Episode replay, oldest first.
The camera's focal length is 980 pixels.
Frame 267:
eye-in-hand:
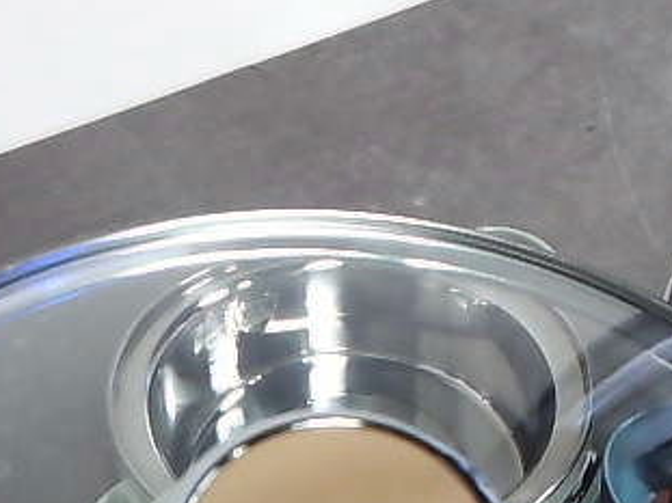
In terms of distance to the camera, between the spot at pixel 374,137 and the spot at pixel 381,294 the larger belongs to the spot at pixel 374,137.
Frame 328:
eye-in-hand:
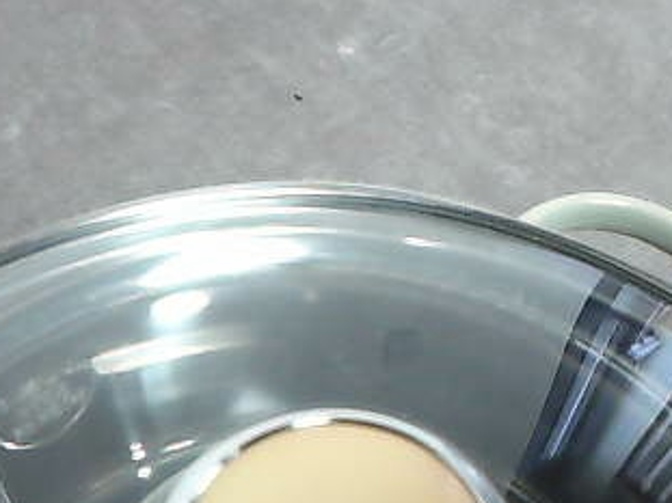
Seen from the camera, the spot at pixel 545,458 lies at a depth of 21.0 cm.
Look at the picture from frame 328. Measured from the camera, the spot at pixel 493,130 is 44.4 cm away.
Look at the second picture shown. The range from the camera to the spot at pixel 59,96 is 44.0 cm.
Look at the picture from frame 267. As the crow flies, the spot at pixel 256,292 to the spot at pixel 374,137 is 70.0 cm.
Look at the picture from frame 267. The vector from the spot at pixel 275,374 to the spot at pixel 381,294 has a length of 2.8 cm.
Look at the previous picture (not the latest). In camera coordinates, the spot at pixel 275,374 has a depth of 20.3 cm.
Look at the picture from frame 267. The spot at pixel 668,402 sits 20.3 cm from the camera.
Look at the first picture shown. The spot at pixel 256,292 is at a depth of 20.1 cm.
